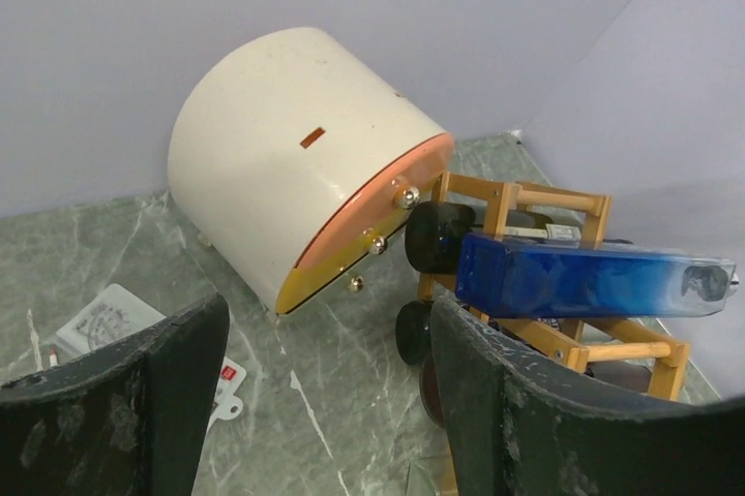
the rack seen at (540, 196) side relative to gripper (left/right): right
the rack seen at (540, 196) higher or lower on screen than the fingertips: higher
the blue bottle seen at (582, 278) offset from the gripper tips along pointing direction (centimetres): 13.2
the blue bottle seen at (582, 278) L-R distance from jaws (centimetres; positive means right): 19.7
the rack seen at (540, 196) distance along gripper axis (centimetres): 22.2
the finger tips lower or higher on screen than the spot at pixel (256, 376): higher
